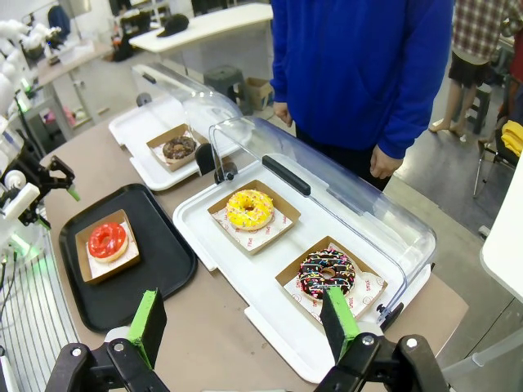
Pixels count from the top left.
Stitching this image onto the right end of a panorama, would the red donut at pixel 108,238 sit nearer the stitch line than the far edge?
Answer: yes
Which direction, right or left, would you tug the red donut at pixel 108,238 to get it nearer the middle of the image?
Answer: right
